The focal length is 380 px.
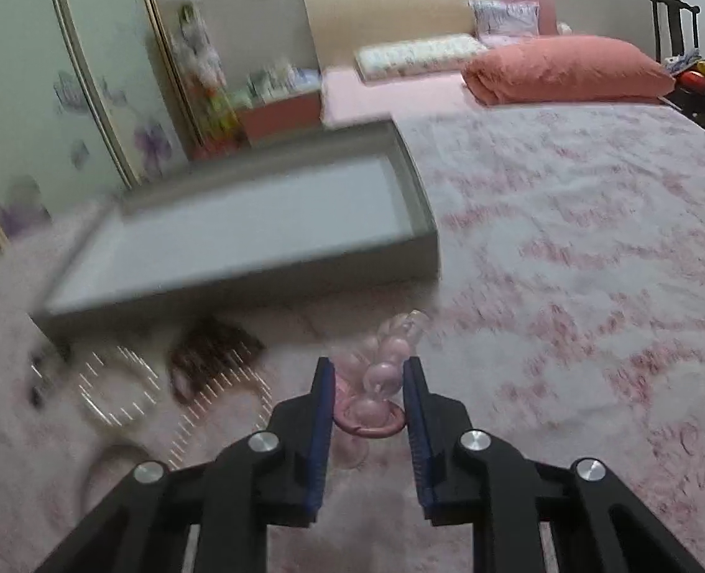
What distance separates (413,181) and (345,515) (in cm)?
22.5

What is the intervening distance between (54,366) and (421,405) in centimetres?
30.5

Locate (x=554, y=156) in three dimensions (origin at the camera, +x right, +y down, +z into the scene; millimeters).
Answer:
(189, -121, 309)

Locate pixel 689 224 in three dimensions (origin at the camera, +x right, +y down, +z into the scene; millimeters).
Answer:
(260, -47, 207)

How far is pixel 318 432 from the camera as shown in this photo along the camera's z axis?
85 mm

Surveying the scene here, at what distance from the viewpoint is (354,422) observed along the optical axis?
0.118 meters

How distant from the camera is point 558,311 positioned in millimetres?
187

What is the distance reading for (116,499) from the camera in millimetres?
56

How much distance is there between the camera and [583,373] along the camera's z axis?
0.157 meters

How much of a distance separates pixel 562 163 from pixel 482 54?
1.175m

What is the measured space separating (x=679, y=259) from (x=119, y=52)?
2.139 m

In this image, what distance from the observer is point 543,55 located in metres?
0.957

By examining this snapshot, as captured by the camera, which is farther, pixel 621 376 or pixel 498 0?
pixel 498 0

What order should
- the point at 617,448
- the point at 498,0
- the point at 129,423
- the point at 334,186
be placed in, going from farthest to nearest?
the point at 498,0 → the point at 334,186 → the point at 129,423 → the point at 617,448

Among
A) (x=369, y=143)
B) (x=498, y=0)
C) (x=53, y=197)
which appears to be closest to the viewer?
(x=369, y=143)

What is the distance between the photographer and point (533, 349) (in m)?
0.175

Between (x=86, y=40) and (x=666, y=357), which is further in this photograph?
(x=86, y=40)

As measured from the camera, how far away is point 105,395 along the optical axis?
0.209 m

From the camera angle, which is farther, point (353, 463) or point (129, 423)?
point (129, 423)

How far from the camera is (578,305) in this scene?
0.187 m

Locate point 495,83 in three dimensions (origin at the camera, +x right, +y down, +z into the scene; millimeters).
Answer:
(484, -696, 1113)

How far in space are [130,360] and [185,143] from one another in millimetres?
2257

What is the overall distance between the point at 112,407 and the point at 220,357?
8.6cm
